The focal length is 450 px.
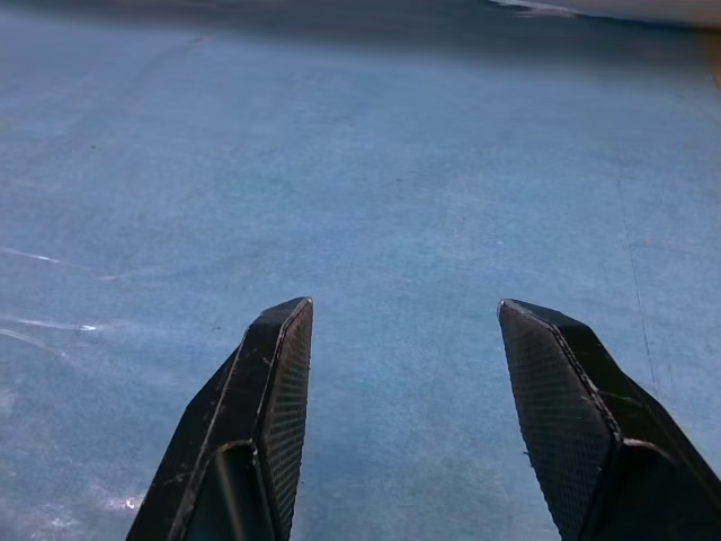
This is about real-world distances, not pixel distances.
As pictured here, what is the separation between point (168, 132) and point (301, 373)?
20.5 centimetres

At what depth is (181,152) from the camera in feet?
0.761

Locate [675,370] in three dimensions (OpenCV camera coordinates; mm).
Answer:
(110, 34, 154)

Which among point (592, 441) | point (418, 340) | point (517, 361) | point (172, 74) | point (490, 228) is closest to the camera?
point (592, 441)

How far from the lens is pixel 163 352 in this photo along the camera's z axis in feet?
0.518

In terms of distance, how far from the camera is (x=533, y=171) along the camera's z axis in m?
0.223

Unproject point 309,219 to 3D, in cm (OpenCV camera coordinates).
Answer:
(-2.1, -2.4, 20.1)

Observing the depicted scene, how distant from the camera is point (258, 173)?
0.727 ft

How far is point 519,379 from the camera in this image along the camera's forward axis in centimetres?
9.6

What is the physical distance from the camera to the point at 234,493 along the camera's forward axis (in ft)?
0.202

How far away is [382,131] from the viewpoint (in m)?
0.245

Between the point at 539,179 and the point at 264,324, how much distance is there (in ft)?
0.598

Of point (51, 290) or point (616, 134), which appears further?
point (616, 134)

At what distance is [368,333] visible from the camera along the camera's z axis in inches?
6.43

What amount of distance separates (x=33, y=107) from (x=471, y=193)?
25.6cm

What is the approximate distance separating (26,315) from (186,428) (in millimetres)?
145

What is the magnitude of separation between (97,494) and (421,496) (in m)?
0.094

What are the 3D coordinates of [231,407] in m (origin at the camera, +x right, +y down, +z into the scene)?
(-0.018, 0.020, 0.066)

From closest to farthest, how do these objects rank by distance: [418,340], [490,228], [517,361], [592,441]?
[592,441], [517,361], [418,340], [490,228]

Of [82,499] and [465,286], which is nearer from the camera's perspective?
[82,499]

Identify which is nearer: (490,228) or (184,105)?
(490,228)

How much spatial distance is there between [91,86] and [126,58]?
1.56 inches

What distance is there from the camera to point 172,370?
15.4 centimetres
